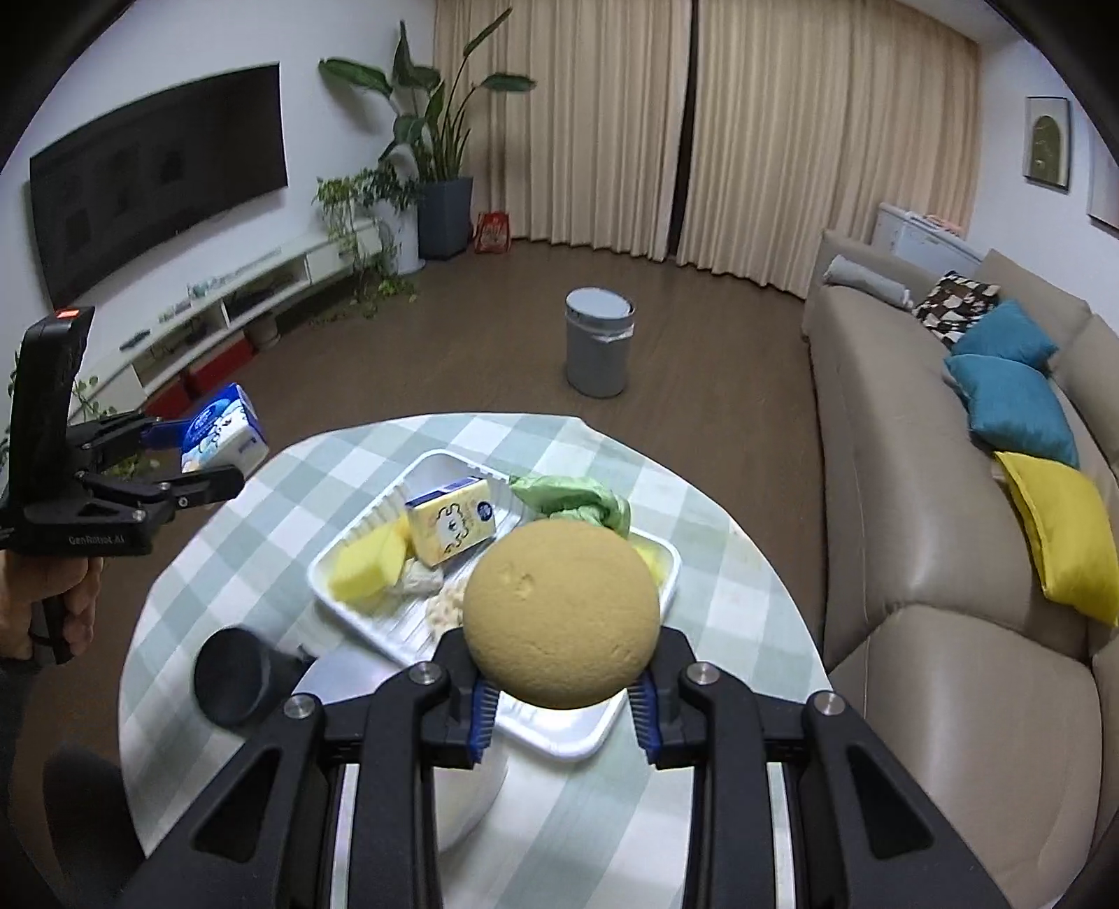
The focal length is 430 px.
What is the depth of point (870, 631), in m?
0.532
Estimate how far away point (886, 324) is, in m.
1.068
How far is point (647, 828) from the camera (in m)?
0.218
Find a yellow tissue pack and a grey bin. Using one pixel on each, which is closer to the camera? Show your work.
Yellow tissue pack: pixel (448, 519), depth: about 34.2 cm
Grey bin: pixel (600, 317), depth: about 112.8 cm
Compare the depths: 34.2 < 112.8
Closer to the camera: yellow tissue pack
